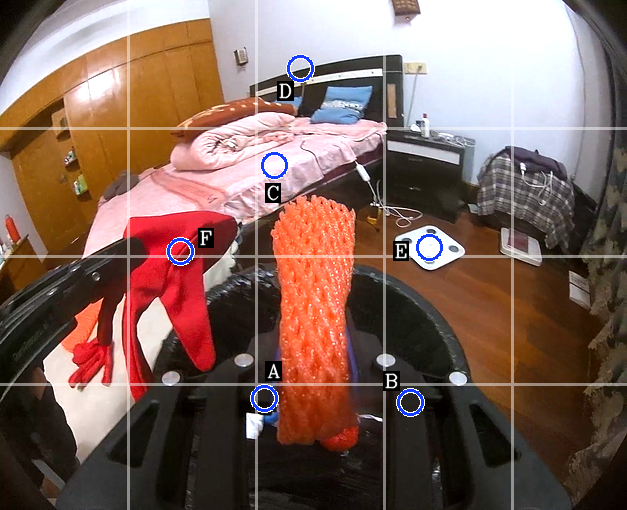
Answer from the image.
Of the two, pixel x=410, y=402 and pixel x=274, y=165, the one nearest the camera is pixel x=410, y=402.
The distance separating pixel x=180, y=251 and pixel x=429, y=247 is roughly 1170 millimeters.
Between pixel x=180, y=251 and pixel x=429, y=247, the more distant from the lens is pixel x=429, y=247.
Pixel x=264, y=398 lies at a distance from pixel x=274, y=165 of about 1127 millimeters.
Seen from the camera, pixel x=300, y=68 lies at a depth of 1757 millimeters.
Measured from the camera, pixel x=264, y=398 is 64 millimeters away.
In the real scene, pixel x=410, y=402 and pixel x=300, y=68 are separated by 2497 millimeters, point to point.
